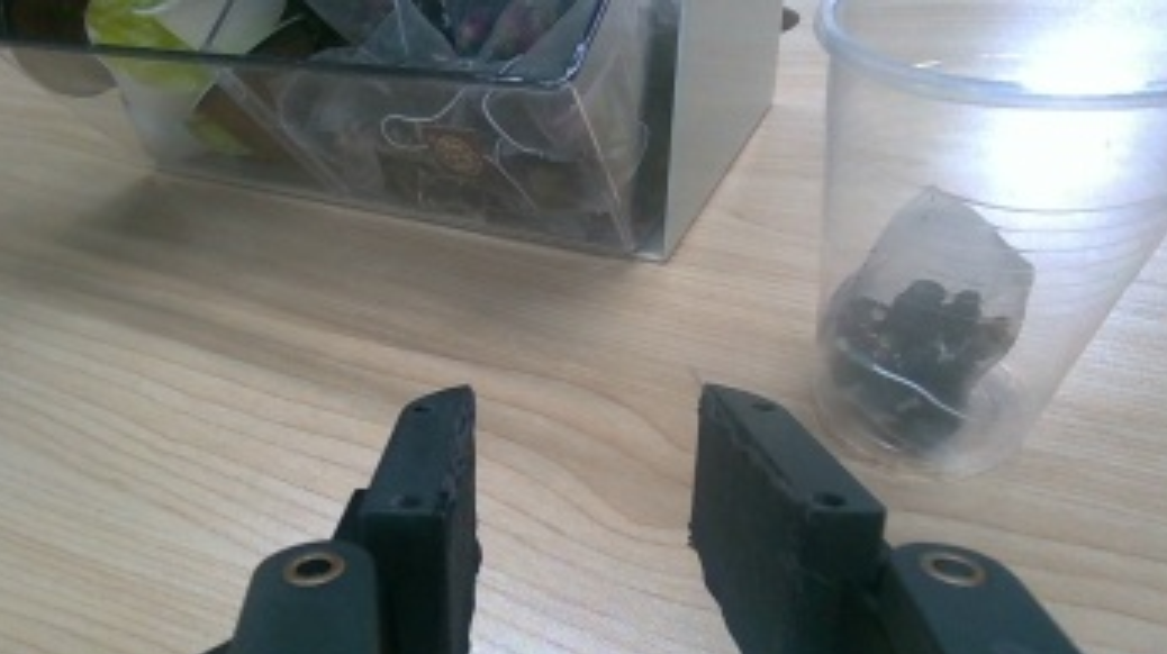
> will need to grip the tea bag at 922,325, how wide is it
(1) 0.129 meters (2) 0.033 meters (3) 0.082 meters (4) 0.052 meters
2
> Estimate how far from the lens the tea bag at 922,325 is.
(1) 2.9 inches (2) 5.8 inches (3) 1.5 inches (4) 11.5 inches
2
